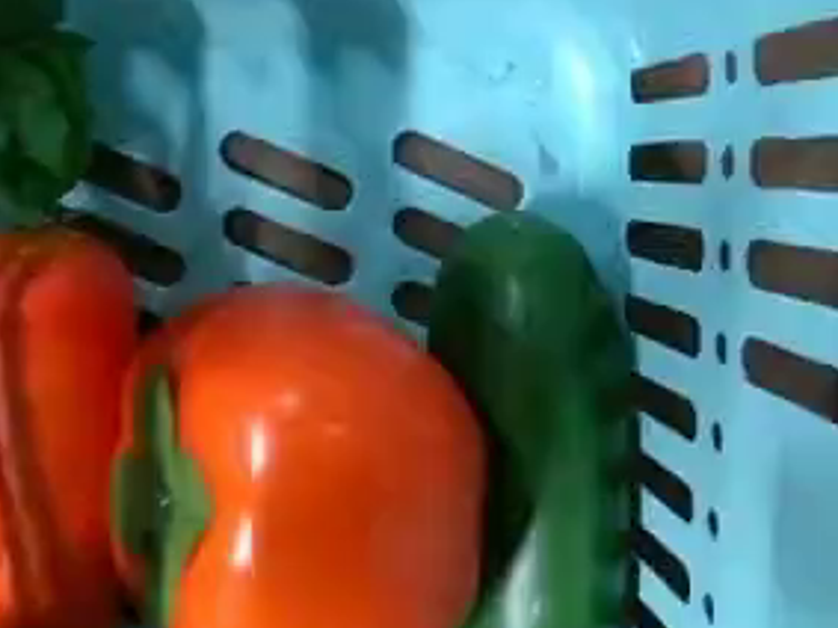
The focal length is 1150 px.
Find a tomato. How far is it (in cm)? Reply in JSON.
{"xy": [300, 451], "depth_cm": 20.8}
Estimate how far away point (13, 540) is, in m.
0.251
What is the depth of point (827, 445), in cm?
17.2
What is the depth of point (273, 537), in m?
0.208
